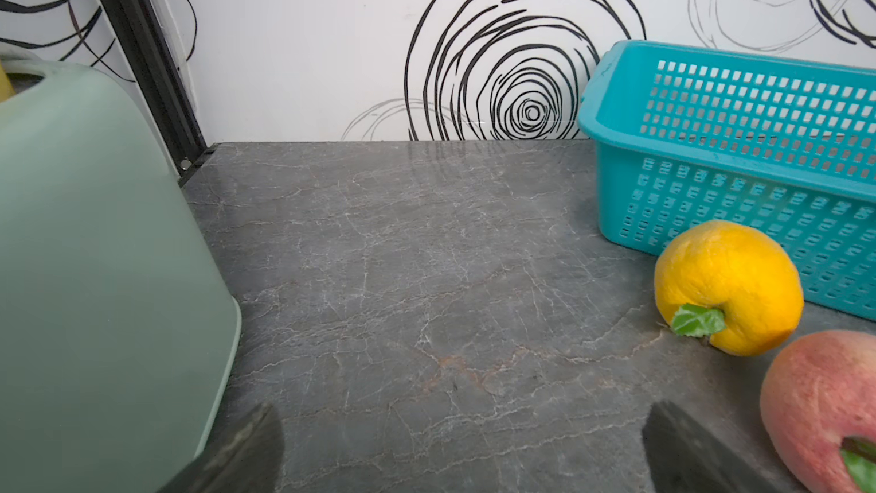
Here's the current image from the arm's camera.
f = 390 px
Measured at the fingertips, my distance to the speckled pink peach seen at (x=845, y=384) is 18.2 cm.
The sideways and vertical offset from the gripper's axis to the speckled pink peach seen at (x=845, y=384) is 16.6 cm to the right and 5.3 cm down.
